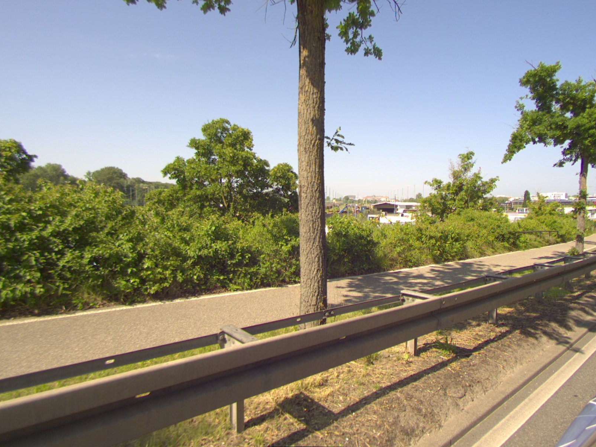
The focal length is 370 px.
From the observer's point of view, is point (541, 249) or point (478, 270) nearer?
point (478, 270)

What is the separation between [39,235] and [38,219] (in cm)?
32

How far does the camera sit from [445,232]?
12.0 metres

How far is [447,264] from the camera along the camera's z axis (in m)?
10.7

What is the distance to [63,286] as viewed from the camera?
4845 millimetres

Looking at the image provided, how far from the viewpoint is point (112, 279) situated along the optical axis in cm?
541

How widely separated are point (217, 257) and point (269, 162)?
9.51 meters

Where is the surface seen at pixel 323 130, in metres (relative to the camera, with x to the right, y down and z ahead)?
(0.24, -0.85, 3.47)

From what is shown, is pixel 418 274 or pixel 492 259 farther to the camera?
pixel 492 259

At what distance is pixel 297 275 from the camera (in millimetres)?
7537

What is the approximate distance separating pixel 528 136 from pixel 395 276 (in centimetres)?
680

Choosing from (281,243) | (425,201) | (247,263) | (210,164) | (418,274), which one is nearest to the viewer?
(247,263)

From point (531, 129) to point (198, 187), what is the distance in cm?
1105

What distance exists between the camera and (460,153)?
2070 cm

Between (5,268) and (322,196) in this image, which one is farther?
(5,268)

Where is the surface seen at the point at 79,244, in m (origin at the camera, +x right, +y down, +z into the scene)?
(-3.17, 0.30, 5.43)

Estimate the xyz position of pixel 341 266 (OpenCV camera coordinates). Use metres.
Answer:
(0.97, 0.92, 8.26)

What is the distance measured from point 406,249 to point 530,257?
6040mm

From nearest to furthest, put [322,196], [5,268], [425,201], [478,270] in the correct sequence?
1. [322,196]
2. [5,268]
3. [478,270]
4. [425,201]

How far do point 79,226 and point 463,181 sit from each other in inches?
794

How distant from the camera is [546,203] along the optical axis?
3988 cm

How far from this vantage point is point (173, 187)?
1325 centimetres

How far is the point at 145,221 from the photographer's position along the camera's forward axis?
737 centimetres
